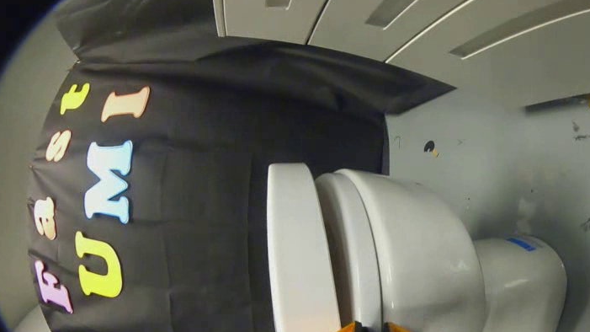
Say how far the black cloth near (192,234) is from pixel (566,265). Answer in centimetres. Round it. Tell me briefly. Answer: It comes to 108cm.
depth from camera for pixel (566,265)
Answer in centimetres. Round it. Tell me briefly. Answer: That's 22cm.
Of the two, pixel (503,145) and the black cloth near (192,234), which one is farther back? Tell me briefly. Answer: I'd go with the black cloth near (192,234).
